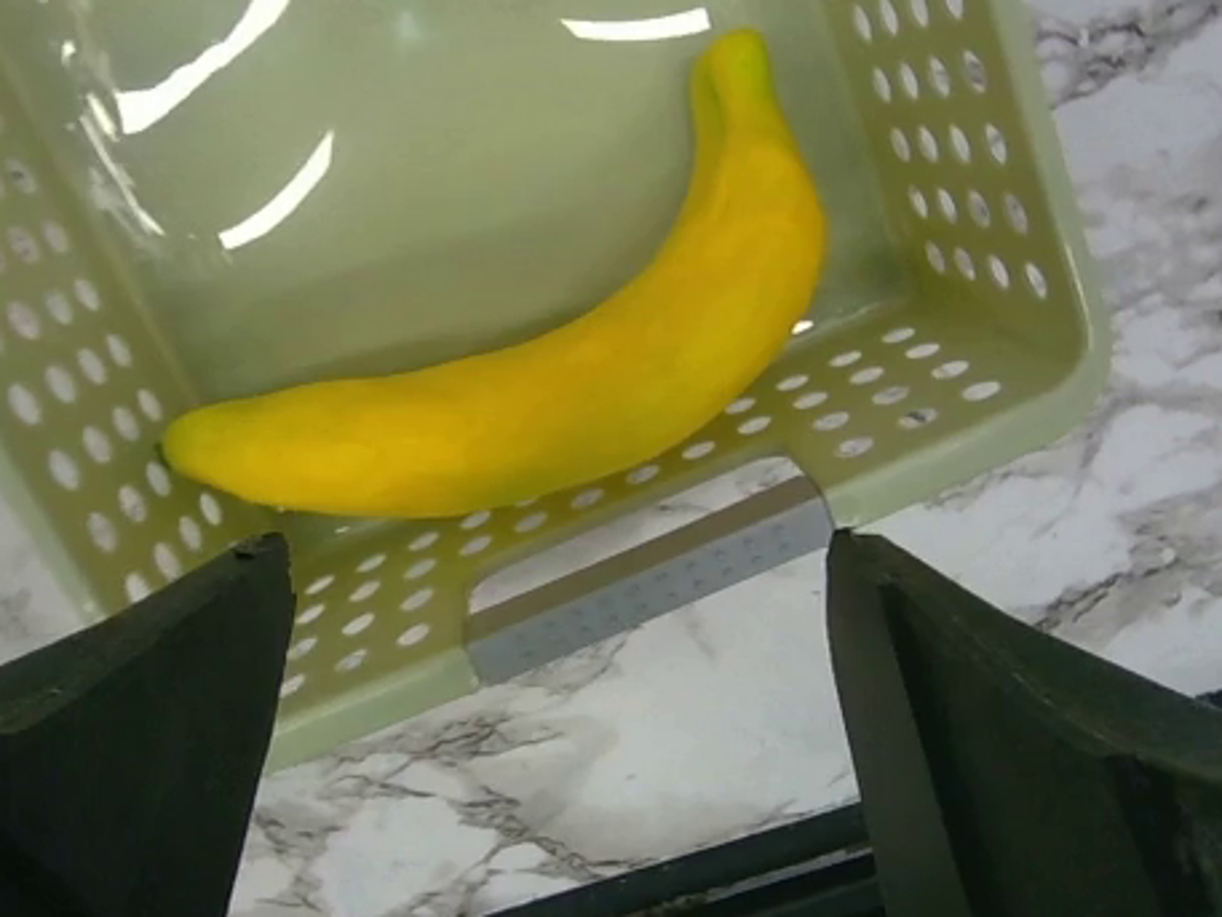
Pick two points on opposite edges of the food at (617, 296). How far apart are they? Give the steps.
True span ≈ 12.7 cm
Edges: (317, 509), (802, 167)
Span in pixels = √((802 - 317)² + (509 - 167)²) = 593 px
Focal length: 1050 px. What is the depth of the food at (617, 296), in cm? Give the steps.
Distance from the camera = focal length × true span / span in pixels = 1050 × 12.7 / 593 = 22.5 cm
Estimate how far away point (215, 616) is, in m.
0.12
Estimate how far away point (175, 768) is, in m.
0.11
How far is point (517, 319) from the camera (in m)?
0.28
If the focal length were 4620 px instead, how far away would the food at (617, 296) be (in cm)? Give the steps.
Distance from the camera = focal length × true span / span in pixels = 4620 × 12.7 / 593 = 98.9 cm
